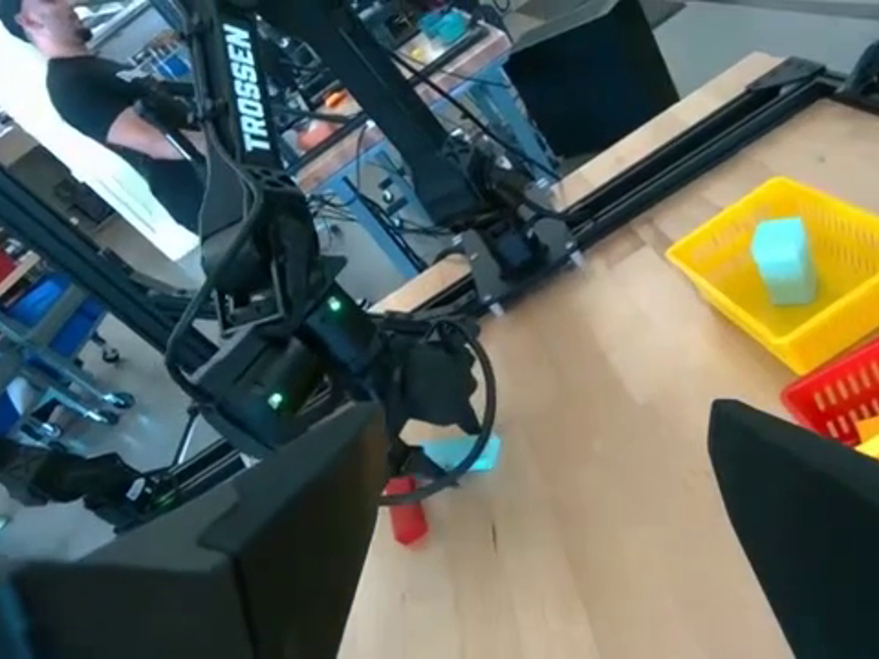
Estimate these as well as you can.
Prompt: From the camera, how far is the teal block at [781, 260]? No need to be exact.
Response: about 420mm

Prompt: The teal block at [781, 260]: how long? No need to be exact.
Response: about 67mm

